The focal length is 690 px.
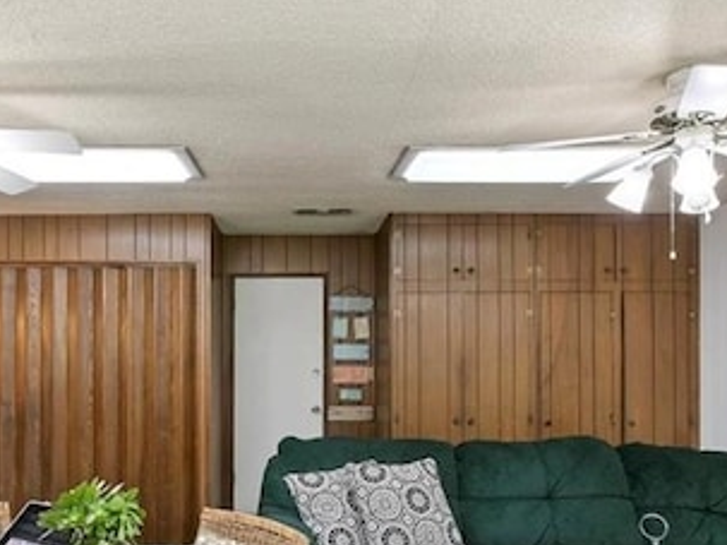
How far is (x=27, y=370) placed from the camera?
4604 millimetres

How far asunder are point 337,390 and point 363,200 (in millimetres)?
1917

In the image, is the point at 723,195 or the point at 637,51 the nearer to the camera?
the point at 637,51

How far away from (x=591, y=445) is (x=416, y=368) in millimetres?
1441

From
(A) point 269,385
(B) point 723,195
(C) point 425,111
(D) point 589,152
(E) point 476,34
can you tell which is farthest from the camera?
(A) point 269,385

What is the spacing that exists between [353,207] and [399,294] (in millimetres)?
693

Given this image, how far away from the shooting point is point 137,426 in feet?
15.2

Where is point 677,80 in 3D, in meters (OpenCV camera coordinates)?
(1.01, -0.62, 2.49)

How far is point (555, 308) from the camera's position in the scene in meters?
5.07

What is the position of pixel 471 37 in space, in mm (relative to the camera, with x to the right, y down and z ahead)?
(318, -720, 2287)

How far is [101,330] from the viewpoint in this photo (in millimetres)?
4691

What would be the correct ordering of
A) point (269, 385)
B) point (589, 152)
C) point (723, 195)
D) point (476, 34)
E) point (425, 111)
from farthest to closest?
1. point (269, 385)
2. point (723, 195)
3. point (589, 152)
4. point (425, 111)
5. point (476, 34)

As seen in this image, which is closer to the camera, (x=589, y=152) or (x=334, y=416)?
(x=589, y=152)

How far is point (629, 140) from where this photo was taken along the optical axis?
2.57 m

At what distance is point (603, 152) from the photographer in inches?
136

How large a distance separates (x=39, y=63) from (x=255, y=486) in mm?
4140

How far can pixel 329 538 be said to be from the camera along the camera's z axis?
3024mm

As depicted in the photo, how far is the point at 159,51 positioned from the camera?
2.25 m

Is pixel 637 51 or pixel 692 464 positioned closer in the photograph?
pixel 637 51

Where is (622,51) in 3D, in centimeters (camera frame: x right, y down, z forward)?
(82, -70, 244)

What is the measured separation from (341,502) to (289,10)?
215 cm

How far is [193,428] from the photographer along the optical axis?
15.3 ft

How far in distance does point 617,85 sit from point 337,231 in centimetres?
323
